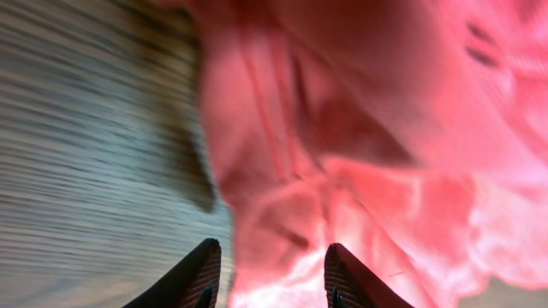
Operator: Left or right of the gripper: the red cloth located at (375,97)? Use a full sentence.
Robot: The red cloth located at (375,97) is positioned to the gripper's right.
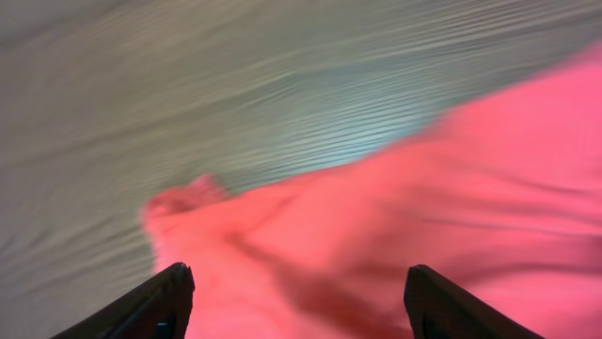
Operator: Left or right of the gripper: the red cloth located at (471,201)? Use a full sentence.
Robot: The red cloth located at (471,201) is positioned to the gripper's right.
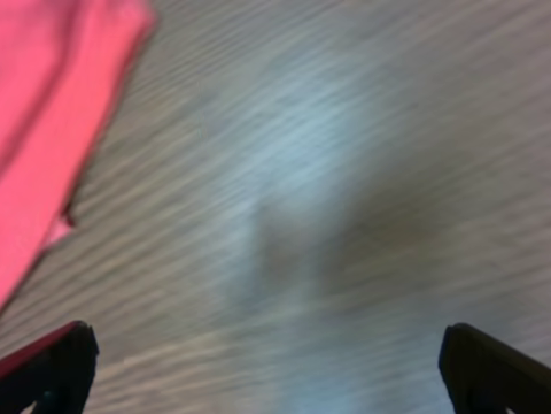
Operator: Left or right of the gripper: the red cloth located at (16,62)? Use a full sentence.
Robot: The red cloth located at (16,62) is positioned to the gripper's left.
